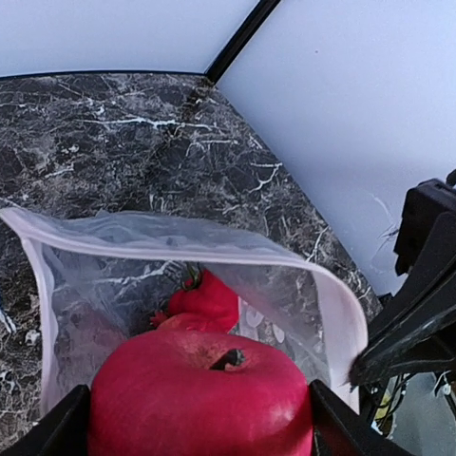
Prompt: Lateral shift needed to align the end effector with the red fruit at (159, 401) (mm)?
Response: left 10 millimetres

